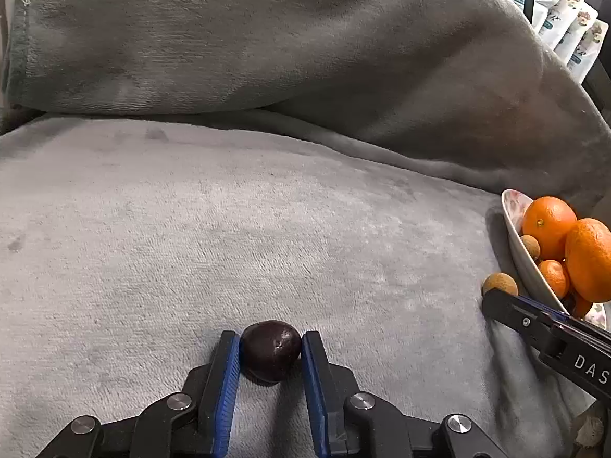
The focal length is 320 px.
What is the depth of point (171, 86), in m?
0.187
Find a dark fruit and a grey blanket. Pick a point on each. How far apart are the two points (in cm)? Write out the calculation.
Dark fruit: at (270, 345), depth ≈ 11.3 cm
Grey blanket: at (348, 24), depth ≈ 16.3 cm
Gap in the image plane ≈ 19.1 cm
Depth gap = 16.3 - 11.3 = 5.0 cm
Straight-line distance = √(gap in the image plane² + depth gap²) = √(19.1² + 5.0²) = 19.7 cm
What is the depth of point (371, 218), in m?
0.198
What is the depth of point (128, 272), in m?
0.129
